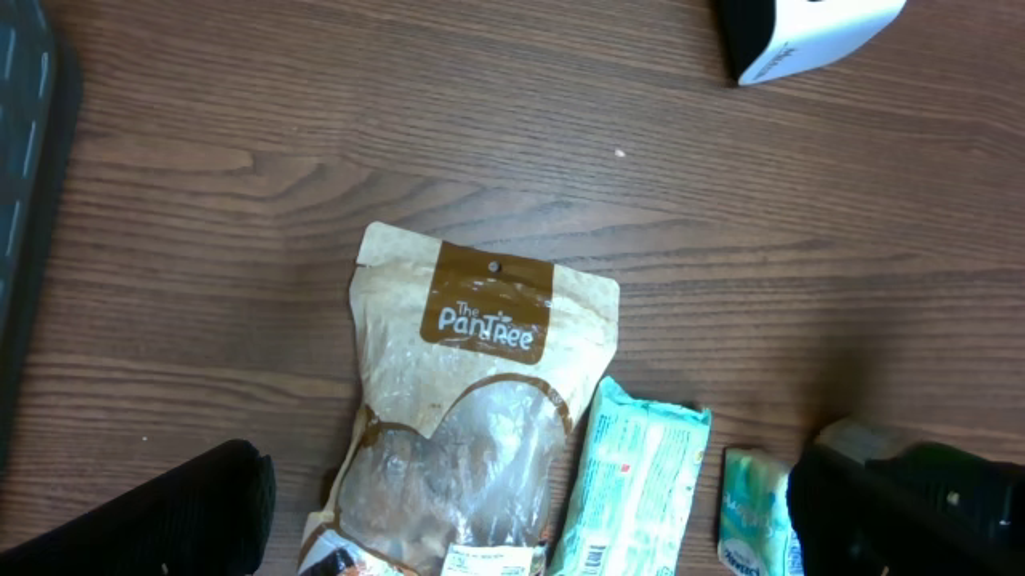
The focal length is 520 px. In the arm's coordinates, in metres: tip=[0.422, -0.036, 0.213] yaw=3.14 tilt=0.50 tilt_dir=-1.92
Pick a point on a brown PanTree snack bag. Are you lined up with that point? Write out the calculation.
Brown PanTree snack bag: at (486, 327)
Going straight down, the gripper lands at: (447, 355)
Gap right in the picture ≈ 0.021 m
Gap up in the picture ≈ 0.015 m
Picture right, in the arm's axes = (cos(yaw), sin(yaw)) = (cos(3.14), sin(3.14)) = (-1.000, 0.002)
Picture up, in the arm's axes = (-sin(yaw), cos(yaw)) = (-0.002, -1.000)
Move = gap right · picture right + gap up · picture up = 0.021 · (-1.000, 0.002) + 0.015 · (-0.002, -1.000) = (-0.021, -0.015) m
Target = tip + move = (0.422, -0.036) + (-0.021, -0.015) = (0.401, -0.051) m
Distance to move = √((-0.021)² + (-0.015)²) = 0.026 m
Lined up (within 0.02 m)? 0.026 ≥ 0.02, so no
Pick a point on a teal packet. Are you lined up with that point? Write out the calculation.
Teal packet: at (646, 442)
Going straight down, the gripper lands at: (447, 355)
Gap right in the picture ≈ 0.116 m
Gap up in the picture ≈ -0.053 m
Picture right, in the arm's axes = (cos(yaw), sin(yaw)) = (cos(3.14), sin(3.14)) = (-1.000, 0.002)
Picture up, in the arm's axes = (-sin(yaw), cos(yaw)) = (-0.002, -1.000)
Move = gap right · picture right + gap up · picture up = 0.116 · (-1.000, 0.002) + (-0.053) · (-0.002, -1.000) = (-0.116, 0.053) m
Target = tip + move = (0.422, -0.036) + (-0.116, 0.053) = (0.306, 0.017) m
Distance to move = √((-0.116)² + 0.053²) = 0.128 m
Lined up (within 0.02 m)? 0.128 ≥ 0.02, so no
